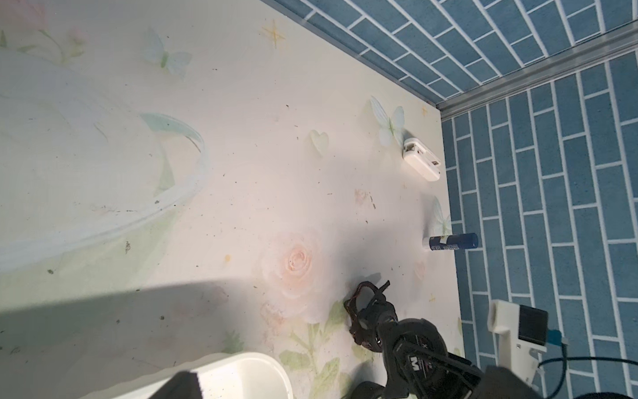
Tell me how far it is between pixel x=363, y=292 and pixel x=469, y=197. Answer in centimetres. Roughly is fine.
39 centimeters

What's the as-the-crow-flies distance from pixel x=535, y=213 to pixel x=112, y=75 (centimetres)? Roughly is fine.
68 centimeters

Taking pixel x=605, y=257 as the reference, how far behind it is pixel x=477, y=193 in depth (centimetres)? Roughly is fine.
16 centimeters

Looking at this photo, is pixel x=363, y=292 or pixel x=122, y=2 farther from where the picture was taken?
pixel x=363, y=292

